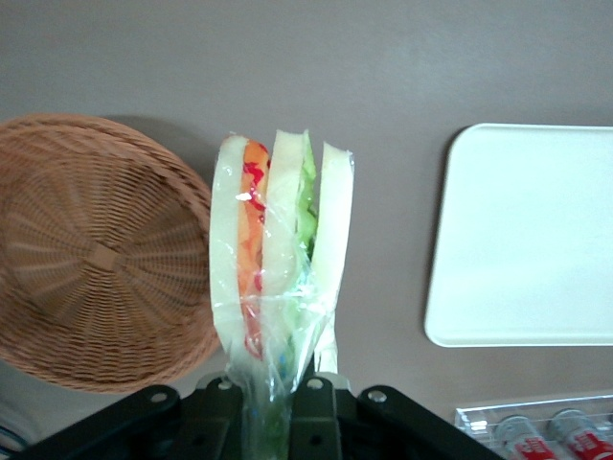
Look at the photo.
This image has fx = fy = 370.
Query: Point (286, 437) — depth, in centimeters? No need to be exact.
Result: 11 centimeters.
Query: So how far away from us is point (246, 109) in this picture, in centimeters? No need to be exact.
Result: 37 centimeters.
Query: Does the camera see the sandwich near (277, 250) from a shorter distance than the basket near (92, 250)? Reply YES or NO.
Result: YES.
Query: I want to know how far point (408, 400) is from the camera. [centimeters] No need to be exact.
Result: 11 centimeters.
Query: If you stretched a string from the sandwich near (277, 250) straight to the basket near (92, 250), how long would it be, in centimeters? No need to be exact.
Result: 35 centimeters.
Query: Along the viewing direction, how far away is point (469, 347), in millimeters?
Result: 471 millimeters.
